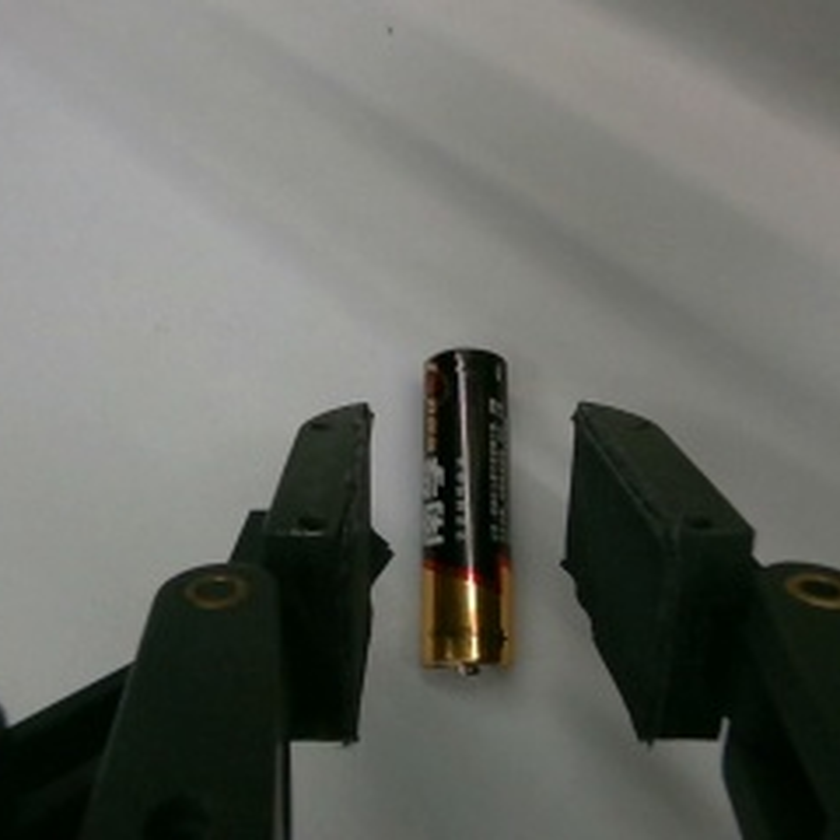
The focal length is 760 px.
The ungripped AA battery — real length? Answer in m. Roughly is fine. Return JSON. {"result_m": 0.05}
